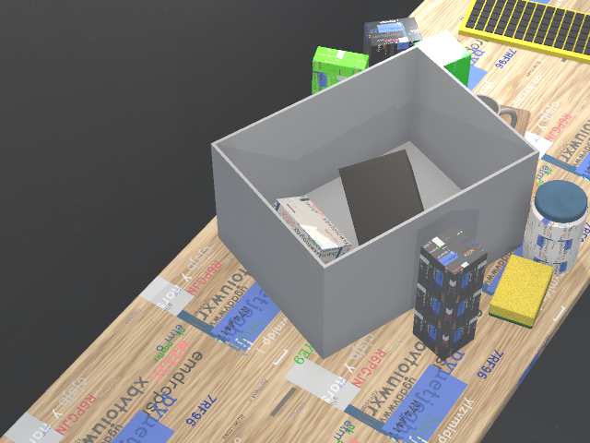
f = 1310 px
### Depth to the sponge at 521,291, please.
about 2.05 m

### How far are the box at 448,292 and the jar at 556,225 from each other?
about 0.25 m

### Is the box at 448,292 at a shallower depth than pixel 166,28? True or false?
true

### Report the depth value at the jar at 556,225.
about 2.02 m

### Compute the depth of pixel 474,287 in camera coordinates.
about 1.91 m

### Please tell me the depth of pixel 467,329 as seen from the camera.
about 1.99 m

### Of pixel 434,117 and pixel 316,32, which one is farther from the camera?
pixel 316,32

